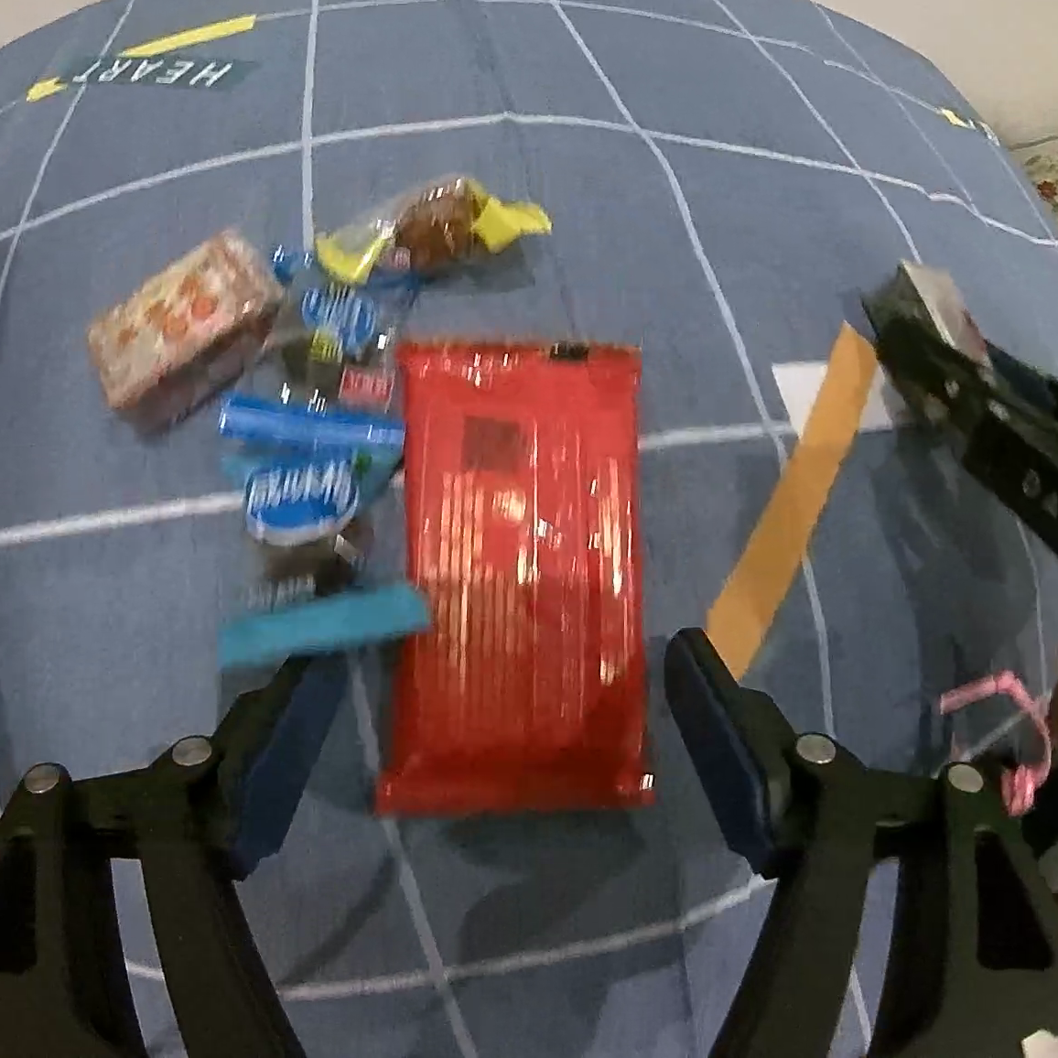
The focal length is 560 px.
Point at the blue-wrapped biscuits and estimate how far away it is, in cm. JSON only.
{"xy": [305, 501], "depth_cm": 10.8}
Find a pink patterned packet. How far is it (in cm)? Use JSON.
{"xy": [181, 327], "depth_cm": 11.4}
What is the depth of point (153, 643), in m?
0.115
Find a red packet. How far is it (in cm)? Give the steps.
Position in the image: (524, 565)
Opposite edges: (408, 578), (641, 578)
Apparent size = 641 - 408 = 233 px
Real size: about 5.2 cm
Depth = focal length * real size / apparent size = 560 * 5.2 / 233 = 12.5 cm
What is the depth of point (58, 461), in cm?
12.3
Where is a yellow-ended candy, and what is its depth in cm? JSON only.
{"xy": [437, 221], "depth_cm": 13.2}
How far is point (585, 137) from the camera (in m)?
0.179
